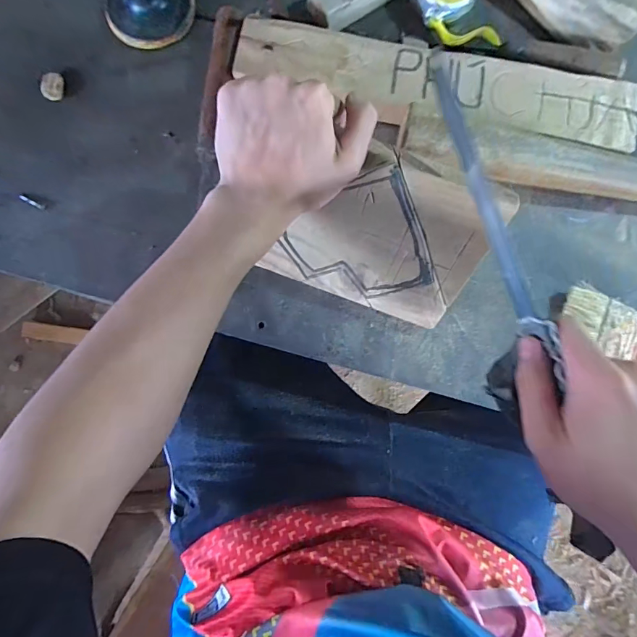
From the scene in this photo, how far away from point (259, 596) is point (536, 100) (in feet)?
1.714

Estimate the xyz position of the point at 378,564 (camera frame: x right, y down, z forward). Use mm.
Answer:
(54, 220, 361)

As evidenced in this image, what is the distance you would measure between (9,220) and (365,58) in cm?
38.4

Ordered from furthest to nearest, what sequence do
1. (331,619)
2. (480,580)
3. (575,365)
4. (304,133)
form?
(480,580)
(331,619)
(304,133)
(575,365)

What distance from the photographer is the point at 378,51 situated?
400 millimetres

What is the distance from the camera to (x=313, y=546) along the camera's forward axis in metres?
0.366

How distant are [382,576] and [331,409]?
0.545 feet

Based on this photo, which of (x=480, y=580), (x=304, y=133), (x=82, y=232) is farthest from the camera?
(x=82, y=232)

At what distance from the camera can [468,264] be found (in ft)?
1.098

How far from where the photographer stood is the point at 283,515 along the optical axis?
0.381m

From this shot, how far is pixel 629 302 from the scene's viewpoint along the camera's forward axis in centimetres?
42.1

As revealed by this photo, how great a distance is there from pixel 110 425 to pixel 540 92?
47.3 centimetres

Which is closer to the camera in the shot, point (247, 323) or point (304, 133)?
point (304, 133)

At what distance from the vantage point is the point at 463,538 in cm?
40.1

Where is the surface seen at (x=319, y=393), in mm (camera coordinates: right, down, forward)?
(1, 86, 463)

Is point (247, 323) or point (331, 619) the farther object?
point (247, 323)

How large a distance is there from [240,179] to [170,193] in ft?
0.540

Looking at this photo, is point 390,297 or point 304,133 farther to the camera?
point 390,297

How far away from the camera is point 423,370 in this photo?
0.406 metres

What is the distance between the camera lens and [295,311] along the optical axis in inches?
16.00

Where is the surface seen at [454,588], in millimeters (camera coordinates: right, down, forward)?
(119, 235, 353)

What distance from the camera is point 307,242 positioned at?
1.190 ft

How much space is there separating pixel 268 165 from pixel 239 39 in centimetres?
20.9
